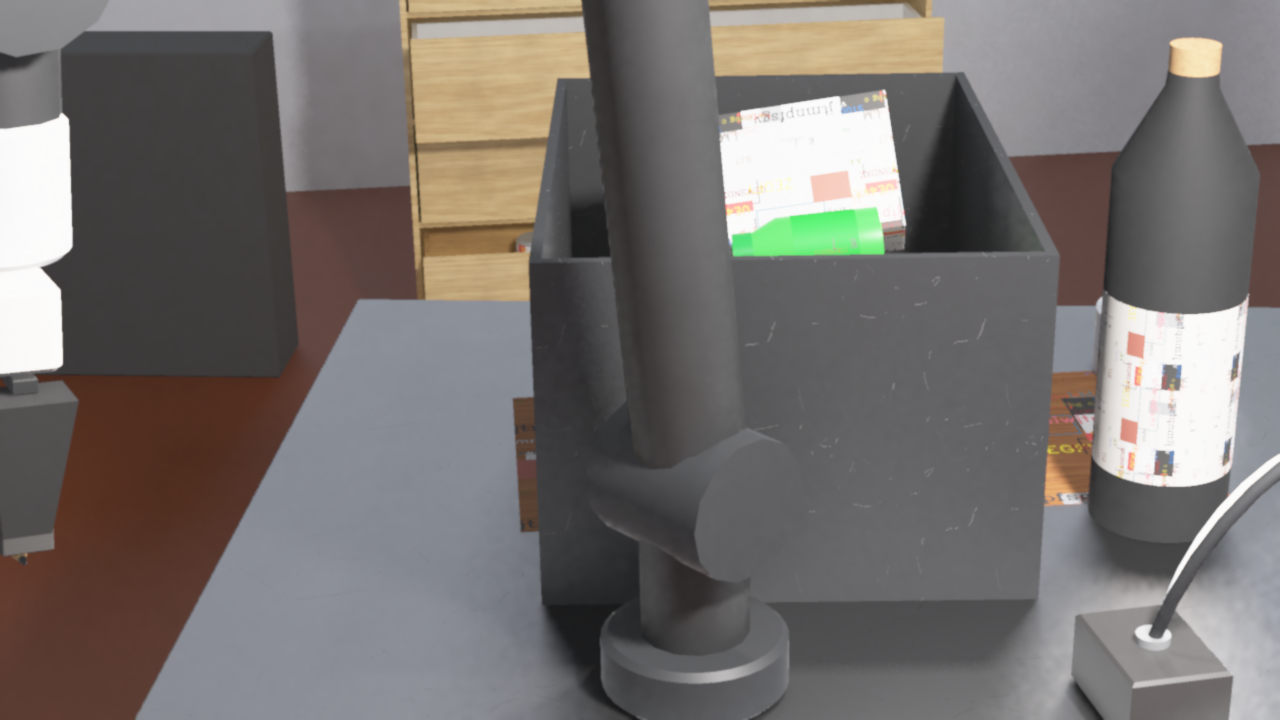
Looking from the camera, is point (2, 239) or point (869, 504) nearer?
point (2, 239)

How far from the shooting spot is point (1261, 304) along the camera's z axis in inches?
150.49

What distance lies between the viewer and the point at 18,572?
295.8 cm

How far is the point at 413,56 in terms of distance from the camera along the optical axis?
3.043m

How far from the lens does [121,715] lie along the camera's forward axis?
2609 millimetres

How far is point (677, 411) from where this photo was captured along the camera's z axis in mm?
1102

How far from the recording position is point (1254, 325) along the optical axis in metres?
1.689

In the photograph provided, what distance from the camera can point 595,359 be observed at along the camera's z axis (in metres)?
1.227

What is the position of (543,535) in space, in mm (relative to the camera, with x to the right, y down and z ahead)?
(-58, 105, 1271)

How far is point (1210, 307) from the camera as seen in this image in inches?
50.76

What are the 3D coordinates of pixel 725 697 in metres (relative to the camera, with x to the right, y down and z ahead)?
(0.046, 0.182, 1.150)

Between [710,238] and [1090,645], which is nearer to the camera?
[710,238]

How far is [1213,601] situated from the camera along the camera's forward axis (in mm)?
1280

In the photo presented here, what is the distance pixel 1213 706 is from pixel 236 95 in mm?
2530

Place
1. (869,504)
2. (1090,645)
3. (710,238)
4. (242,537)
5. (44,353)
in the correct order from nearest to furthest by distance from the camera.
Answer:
(44,353), (710,238), (1090,645), (869,504), (242,537)

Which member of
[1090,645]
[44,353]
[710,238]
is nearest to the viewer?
[44,353]

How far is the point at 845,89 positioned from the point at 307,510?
502mm

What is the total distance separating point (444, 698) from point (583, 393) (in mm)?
191

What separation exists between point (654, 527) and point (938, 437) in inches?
8.18

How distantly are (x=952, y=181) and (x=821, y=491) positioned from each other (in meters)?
0.412

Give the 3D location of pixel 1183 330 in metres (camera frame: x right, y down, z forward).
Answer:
(0.330, -0.018, 1.294)

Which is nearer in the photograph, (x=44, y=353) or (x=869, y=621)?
(x=44, y=353)

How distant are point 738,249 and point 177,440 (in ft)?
7.042
